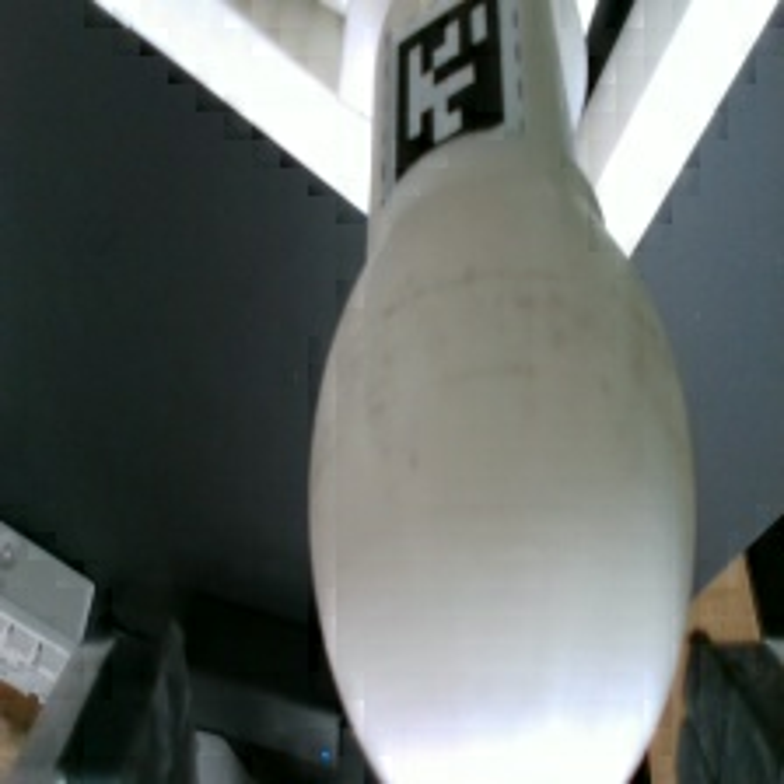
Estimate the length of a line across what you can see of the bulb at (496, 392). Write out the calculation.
True size: about 5.0 cm
Edges: (320, 392), (680, 392)
Apparent size = 680 - 320 = 360 px
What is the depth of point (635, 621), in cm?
6.8
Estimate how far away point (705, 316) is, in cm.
23.9
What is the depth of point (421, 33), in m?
0.11
